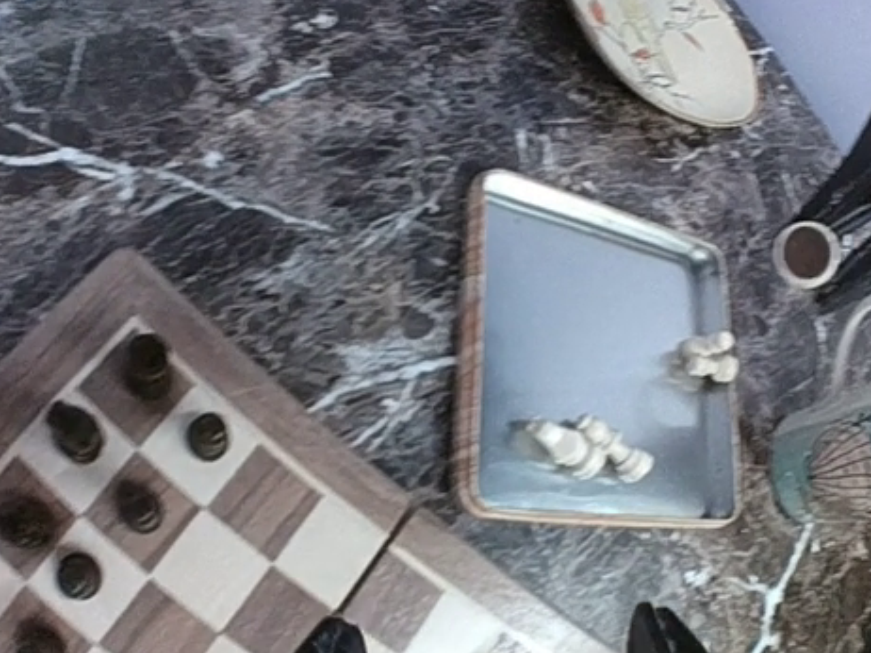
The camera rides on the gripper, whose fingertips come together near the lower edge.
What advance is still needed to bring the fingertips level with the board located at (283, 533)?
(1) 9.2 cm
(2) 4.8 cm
(1) 9.2 cm
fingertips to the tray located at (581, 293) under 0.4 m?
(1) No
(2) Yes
(2) Yes
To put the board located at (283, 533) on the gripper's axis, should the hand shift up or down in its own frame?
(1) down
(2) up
(1) down
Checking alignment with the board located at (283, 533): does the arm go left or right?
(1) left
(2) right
(1) left
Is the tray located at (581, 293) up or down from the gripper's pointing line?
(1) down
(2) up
(1) down
